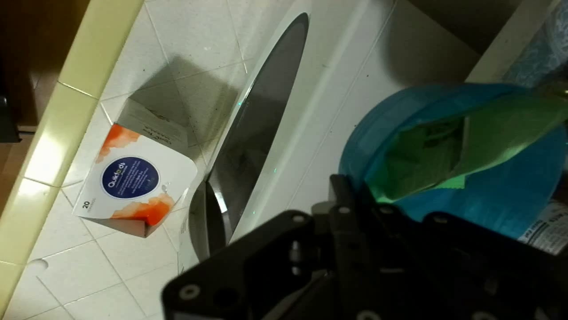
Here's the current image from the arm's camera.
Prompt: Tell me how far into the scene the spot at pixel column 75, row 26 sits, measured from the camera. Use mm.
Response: 1175

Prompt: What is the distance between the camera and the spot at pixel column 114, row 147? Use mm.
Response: 382

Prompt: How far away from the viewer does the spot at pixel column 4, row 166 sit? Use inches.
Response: 50

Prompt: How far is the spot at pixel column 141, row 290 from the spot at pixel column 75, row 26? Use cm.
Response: 104

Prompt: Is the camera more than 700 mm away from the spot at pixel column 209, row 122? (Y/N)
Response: N

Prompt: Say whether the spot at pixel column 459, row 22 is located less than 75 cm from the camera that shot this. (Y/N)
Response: Y

